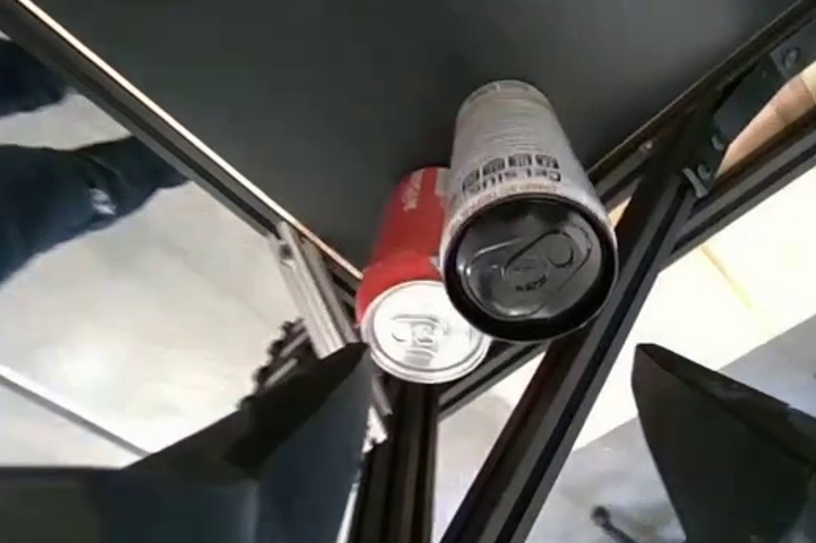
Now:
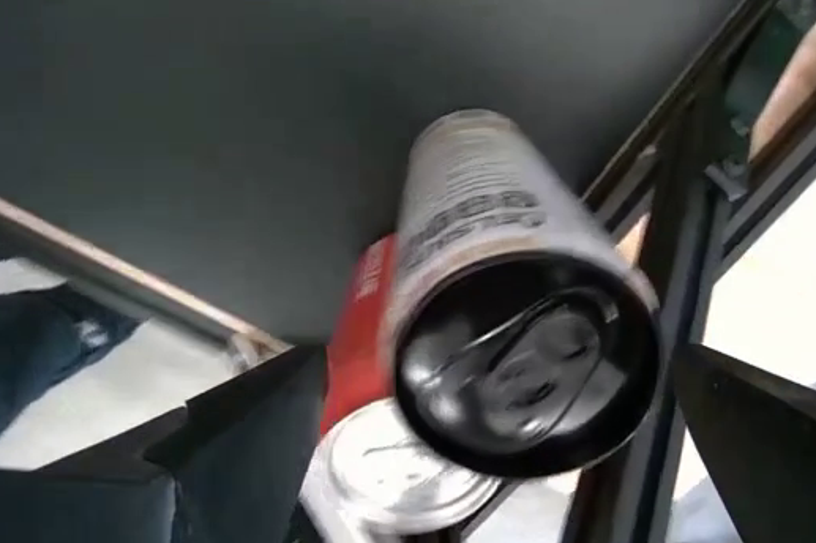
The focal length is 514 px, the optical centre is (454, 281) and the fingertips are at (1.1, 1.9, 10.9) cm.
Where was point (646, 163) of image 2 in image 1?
[642, 154]
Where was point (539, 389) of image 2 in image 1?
[535, 281]
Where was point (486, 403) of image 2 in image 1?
[501, 283]
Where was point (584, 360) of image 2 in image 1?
[567, 269]
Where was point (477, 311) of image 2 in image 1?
[508, 225]
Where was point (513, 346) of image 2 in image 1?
[525, 251]
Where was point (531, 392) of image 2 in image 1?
[530, 282]
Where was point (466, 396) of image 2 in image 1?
[485, 283]
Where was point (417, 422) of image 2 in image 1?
[451, 291]
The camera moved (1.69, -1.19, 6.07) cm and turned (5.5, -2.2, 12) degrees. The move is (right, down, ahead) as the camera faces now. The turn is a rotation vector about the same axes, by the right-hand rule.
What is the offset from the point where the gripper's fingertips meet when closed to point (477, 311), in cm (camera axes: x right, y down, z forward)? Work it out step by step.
Same point in image 1: (508, 225)
Lens distortion: small
With the camera's turn undone = (508, 225) rotated by (-5.5, 2.2, -12) degrees = (520, 262)
Shift in y = 262 - 311 = -49 px
Pixels from centre = 262 - 281 = -19 px
Depth = (focal length * move down - pixels from centre * move ahead) / shift = (514 * (-1.19) - (-19) * 6.07) / (-49) = (-611.66 - (-115.33)) / (-49) = -496.33 / (-49) = 10.1 cm
Right of the camera = (x - centre x) * depth / focal length = (477 - 454) * 10.1 / 514 = 0.5 cm
Down from the camera = (y - centre y) * depth / focal length = (311 - 281) * 10.1 / 514 = 0.6 cm
Offset = (right, down, depth) - fingertips = (0.5, 0.6, 10.1) - (1.1, 1.9, 10.9) = (-0.6, -1.3, -0.8) cm
Between the fingers? maybe
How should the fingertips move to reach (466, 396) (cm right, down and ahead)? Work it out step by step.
Same point in image 1: (485, 283)
Lens distortion: small
With the camera's turn undone = (485, 283) rotated by (-5.5, 2.2, -12) degrees = (510, 324)
Shift in y = 324 - 396 = -72 px
Pixels from centre = 324 - 281 = 43 px
Depth = (focal length * move down - pixels from centre * move ahead) / shift = (514 * (-1.19) - 43 * 6.07) / (-72) = (-611.66 - 261.01) / (-72) = -872.67 / (-72) = 12.1 cm
Right of the camera = (x - centre x) * depth / focal length = (466 - 454) * 12.1 / 514 = 0.3 cm
Down from the camera = (y - centre y) * depth / focal length = (396 - 281) * 12.1 / 514 = 2.7 cm
Offset = (right, down, depth) - fingertips = (0.3, 2.7, 12.1) - (1.1, 1.9, 10.9) = (-0.8, 0.8, 1.2) cm
Between the fingers? maybe
